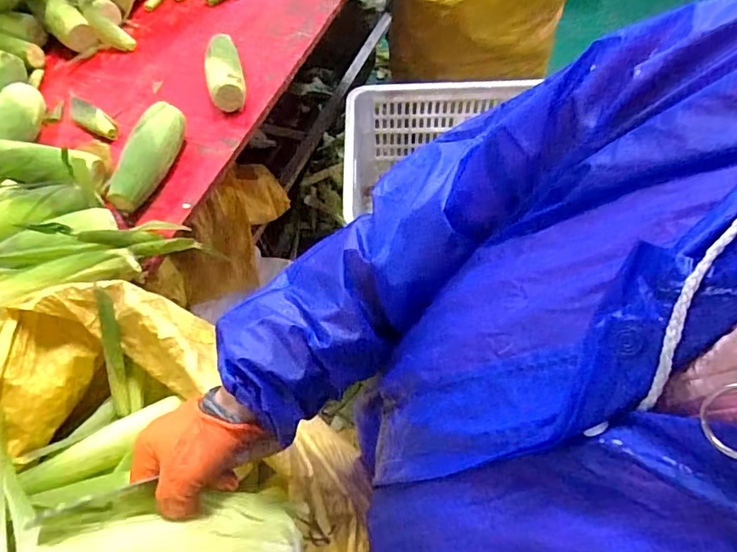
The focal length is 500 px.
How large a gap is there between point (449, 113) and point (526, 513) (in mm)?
1120

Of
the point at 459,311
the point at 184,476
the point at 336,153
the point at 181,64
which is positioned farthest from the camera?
the point at 336,153

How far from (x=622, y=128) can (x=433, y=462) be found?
19.1 cm

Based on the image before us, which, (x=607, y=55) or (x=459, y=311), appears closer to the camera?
(x=607, y=55)

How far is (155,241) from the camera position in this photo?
0.720 metres

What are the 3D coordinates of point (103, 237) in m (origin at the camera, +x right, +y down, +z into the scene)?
(-0.359, -0.052, 0.683)

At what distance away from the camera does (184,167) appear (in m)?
0.866

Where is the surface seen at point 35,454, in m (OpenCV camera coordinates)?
(-0.386, 0.207, 0.585)

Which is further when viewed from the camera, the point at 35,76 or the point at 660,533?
the point at 35,76

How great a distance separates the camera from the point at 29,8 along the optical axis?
1.051 metres

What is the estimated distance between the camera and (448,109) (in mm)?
1206

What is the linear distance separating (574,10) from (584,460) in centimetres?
255.0

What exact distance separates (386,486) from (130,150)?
711mm

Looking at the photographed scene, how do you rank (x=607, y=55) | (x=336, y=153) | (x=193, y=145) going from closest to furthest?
(x=607, y=55) < (x=193, y=145) < (x=336, y=153)

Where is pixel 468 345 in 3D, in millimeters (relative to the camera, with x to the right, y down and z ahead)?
(53, 37, 271)

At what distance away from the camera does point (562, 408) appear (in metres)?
0.209

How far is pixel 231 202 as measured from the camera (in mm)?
1272

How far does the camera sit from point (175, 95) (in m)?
0.951

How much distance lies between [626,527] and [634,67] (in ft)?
0.647

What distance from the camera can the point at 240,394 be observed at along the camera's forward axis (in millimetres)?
381

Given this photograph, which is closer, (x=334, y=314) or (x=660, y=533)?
(x=660, y=533)

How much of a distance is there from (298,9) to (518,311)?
1.112 meters

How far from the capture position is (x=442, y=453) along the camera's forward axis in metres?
0.262
